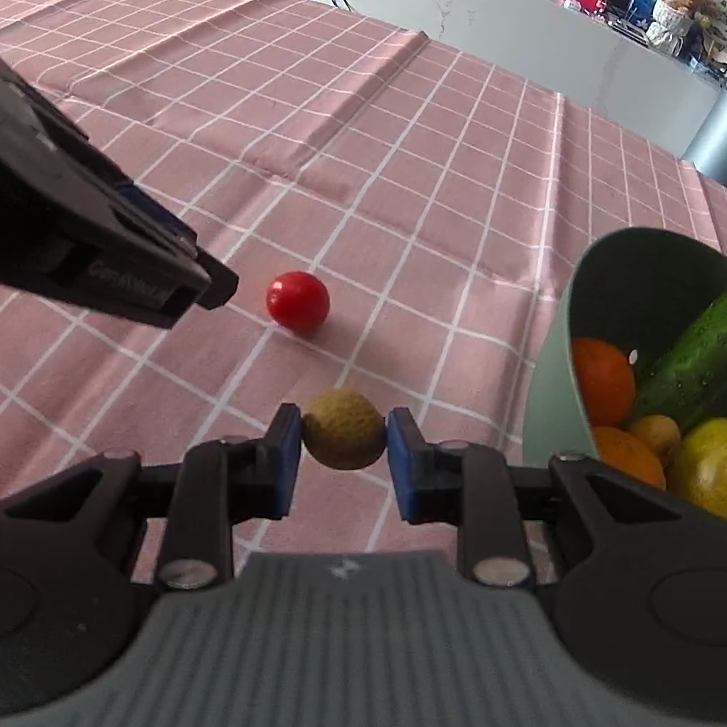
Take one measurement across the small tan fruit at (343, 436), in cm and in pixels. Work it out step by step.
Physical size ≈ 2.3 cm
Endpoints: (343, 388), (343, 470)
Apparent size = 470 − 388 = 82 px
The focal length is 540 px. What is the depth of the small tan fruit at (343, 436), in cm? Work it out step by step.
Distance from the camera = focal length × physical size ÷ apparent size = 540 × 2.3 ÷ 82 = 15.1 cm
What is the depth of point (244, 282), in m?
0.26
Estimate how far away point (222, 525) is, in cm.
6.8
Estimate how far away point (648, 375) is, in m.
0.21
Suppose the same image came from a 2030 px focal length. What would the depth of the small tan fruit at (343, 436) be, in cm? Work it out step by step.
Distance from the camera = focal length × physical size ÷ apparent size = 2030 × 2.3 ÷ 82 = 56.9 cm
